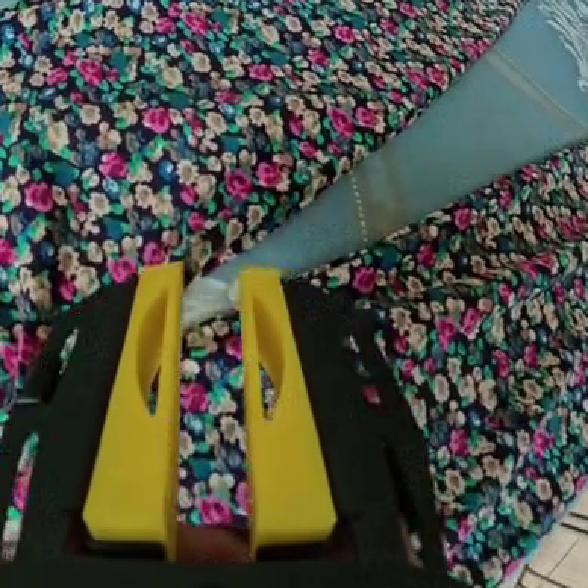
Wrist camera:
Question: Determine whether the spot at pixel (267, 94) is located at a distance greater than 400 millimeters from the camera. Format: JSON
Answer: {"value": false}

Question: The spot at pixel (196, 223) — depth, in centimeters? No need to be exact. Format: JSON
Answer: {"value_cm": 25}

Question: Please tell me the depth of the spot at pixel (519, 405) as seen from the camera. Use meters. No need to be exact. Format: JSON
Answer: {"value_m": 0.29}

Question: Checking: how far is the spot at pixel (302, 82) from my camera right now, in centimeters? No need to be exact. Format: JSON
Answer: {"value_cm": 29}

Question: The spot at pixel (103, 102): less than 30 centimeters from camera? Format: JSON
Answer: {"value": true}

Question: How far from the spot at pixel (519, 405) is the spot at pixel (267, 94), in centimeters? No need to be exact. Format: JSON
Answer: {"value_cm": 28}

